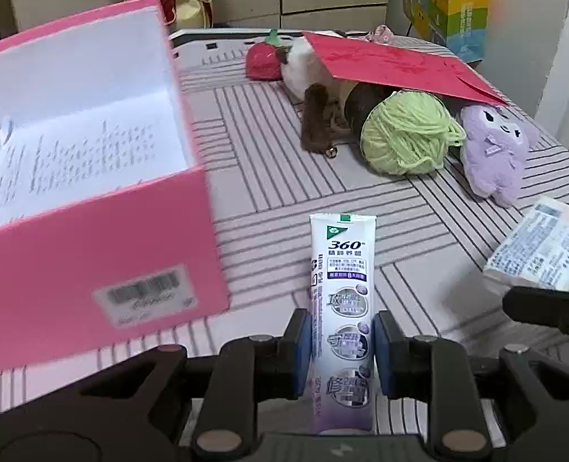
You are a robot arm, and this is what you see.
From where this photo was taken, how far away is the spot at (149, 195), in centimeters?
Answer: 16.2 cm
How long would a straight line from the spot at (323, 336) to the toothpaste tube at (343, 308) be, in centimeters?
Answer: 1.3 cm
